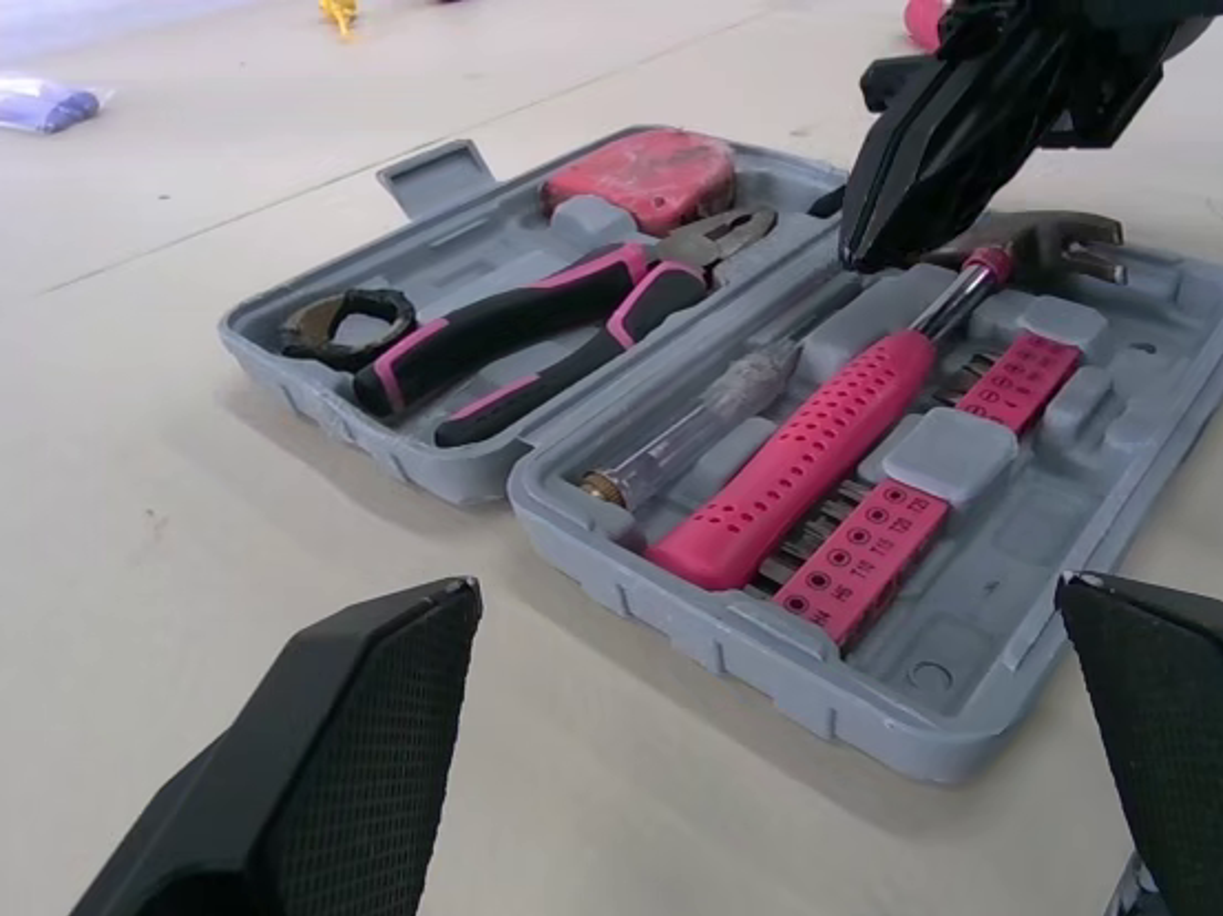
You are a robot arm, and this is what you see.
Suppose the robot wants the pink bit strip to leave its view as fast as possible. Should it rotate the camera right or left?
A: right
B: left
B: left
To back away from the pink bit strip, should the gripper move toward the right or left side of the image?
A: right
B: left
B: left
